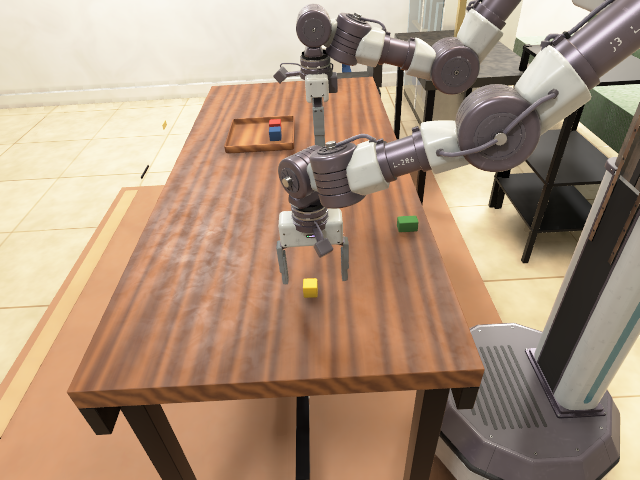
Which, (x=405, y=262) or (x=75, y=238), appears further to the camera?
(x=75, y=238)

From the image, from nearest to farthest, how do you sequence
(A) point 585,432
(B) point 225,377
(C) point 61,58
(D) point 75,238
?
(B) point 225,377
(A) point 585,432
(D) point 75,238
(C) point 61,58

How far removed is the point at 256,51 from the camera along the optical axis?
3.85 m

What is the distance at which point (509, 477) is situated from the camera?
113.3cm

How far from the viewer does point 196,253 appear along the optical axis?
3.322 ft

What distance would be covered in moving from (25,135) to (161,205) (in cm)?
314.8

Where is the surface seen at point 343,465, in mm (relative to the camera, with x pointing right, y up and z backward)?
(73, -699, -1370)

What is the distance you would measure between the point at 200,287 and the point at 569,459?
100.2 centimetres

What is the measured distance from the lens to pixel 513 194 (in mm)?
2194

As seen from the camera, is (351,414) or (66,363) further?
(66,363)

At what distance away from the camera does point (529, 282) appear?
1.98 meters

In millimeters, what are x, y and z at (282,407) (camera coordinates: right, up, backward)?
(-130, -581, -1535)

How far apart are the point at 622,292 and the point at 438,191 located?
1.69 metres

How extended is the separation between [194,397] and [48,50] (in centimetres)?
415.3

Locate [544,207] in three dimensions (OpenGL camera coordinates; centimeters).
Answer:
(95.6, 13.8, -188.4)

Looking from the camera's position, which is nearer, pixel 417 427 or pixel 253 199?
pixel 417 427

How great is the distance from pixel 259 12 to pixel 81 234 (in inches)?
93.12

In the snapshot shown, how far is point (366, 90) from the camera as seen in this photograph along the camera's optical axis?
5.859 ft

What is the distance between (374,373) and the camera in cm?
73.9

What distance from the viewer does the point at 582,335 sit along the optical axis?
42.18 inches

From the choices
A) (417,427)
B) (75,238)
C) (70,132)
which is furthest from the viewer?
(70,132)

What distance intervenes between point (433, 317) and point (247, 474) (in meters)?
0.90

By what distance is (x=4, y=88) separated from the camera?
13.047 ft
